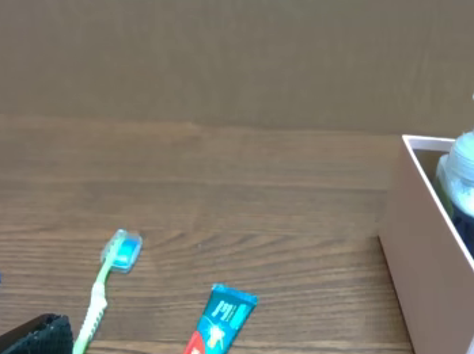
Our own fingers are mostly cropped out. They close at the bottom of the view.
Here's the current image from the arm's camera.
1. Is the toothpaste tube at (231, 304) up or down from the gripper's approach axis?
down
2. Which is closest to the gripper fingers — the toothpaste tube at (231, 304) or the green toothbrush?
the toothpaste tube
